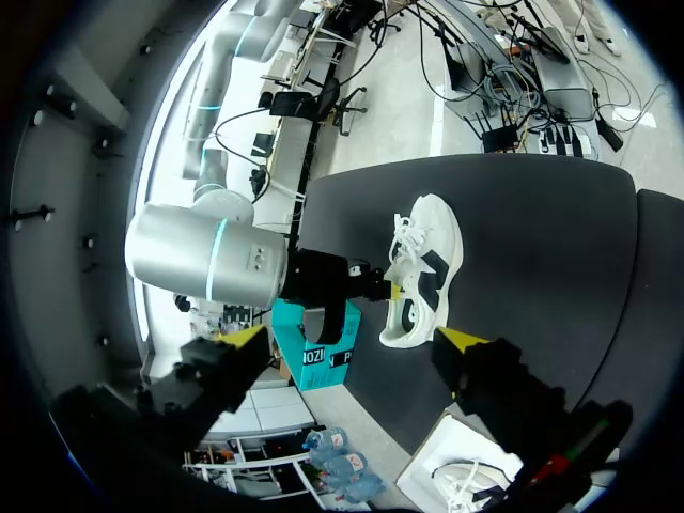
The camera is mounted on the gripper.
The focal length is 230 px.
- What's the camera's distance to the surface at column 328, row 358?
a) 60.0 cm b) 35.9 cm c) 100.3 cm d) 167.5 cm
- a)
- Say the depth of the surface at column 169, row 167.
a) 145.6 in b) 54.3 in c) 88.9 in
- c)
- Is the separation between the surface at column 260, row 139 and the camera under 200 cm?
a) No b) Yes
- a)
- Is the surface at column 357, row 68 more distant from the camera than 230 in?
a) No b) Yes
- a)
